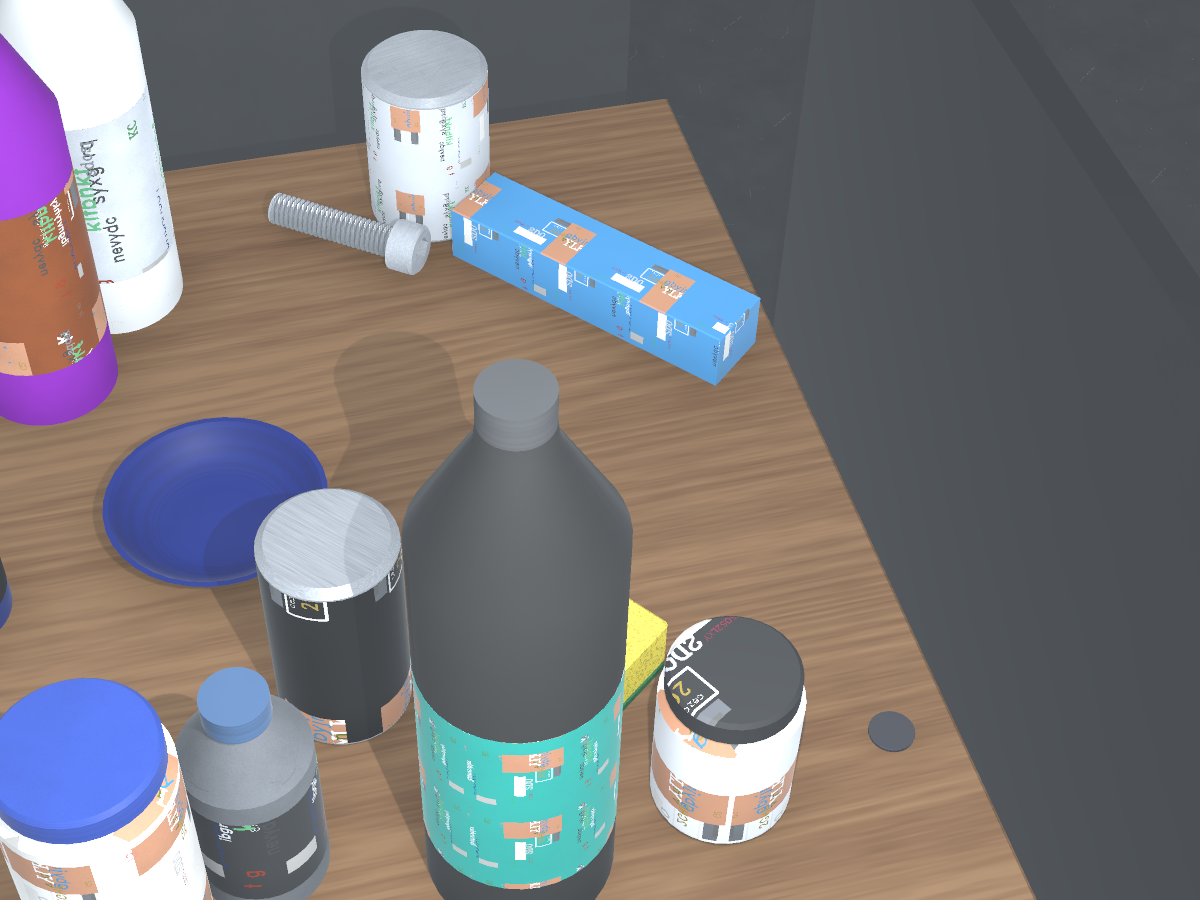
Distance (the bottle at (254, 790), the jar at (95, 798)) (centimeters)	8.4
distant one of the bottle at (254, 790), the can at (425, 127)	can
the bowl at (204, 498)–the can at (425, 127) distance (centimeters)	25.2
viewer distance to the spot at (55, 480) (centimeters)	105.1
